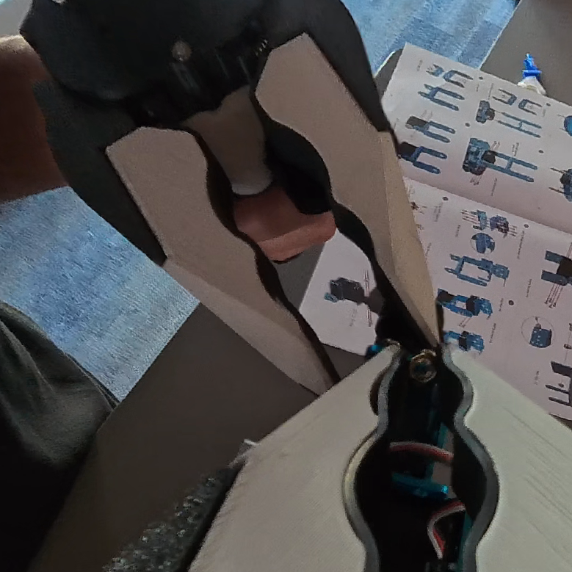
Camera distance of the spot at 508,272?
(a) 92 cm
(b) 264 cm
(c) 55 cm
(d) 156 cm
(c)
I'd like to know which is nearer the camera: the spot at 189,211 or the spot at 520,500.
(a) the spot at 189,211
(b) the spot at 520,500
(b)
Along the viewing direction, how far away is the spot at 341,562?
(a) 7 cm
(b) 1 cm
(c) 4 cm
(d) 2 cm
(a)
the depth at the spot at 243,328?
(a) 31 cm
(b) 17 cm
(b)
What is the true 3D distance from the spot at 341,562 to the spot at 520,500, in centimeters? Roughly is fine.
3 cm
Report the point-to-point distance between the spot at 508,272 and the spot at 243,328.
(a) 43 cm
(b) 24 cm
(a)
